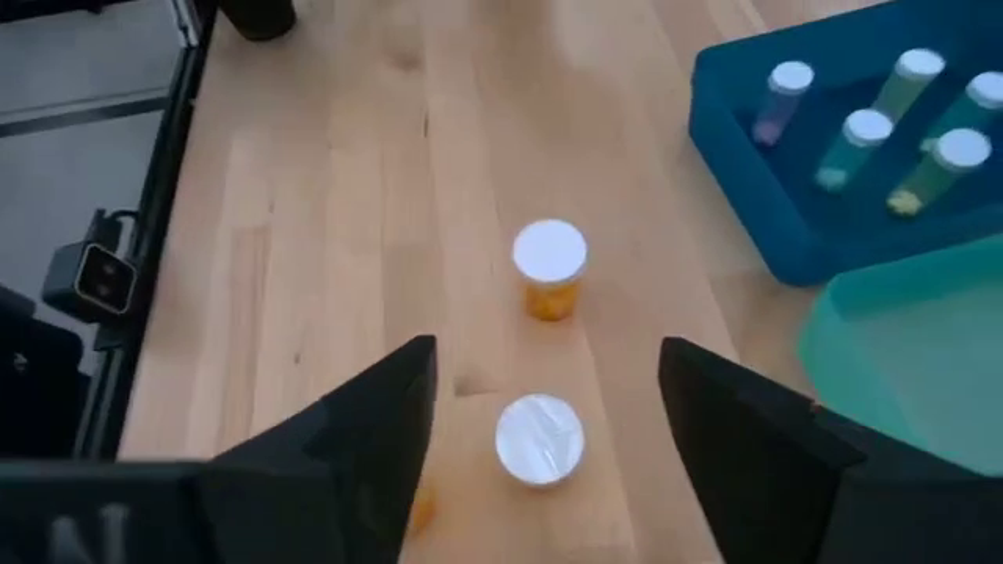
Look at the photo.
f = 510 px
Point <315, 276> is 0.0 cm above the work surface.
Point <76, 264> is 5.6 cm above the work surface.
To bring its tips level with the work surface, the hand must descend 22.7 cm.
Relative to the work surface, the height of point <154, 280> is 0.0 cm.
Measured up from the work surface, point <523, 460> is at 6.6 cm.
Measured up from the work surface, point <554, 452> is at 6.7 cm.
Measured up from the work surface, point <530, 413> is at 6.6 cm.
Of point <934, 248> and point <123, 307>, point <123, 307> is lower.
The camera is 33.3 cm above the work surface.
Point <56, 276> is 5.6 cm above the work surface.
